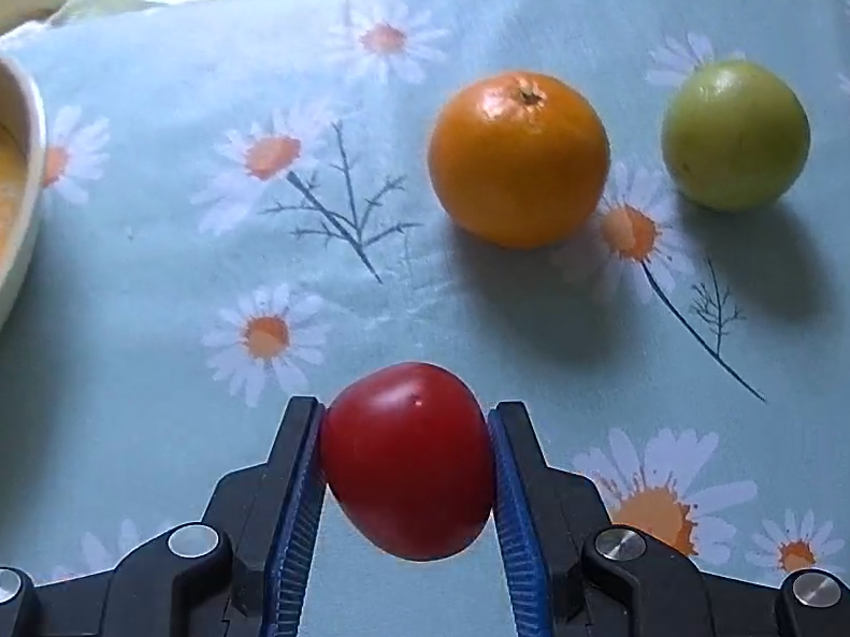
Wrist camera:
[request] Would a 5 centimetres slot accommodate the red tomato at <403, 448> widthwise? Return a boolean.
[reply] True
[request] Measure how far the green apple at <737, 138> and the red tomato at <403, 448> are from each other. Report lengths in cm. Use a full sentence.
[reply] Measured point to point, the green apple at <737, 138> and the red tomato at <403, 448> are 16.1 centimetres apart.
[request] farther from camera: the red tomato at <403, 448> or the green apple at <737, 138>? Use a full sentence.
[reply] In this photo, of the red tomato at <403, 448> and the green apple at <737, 138>, the more distant one is the green apple.
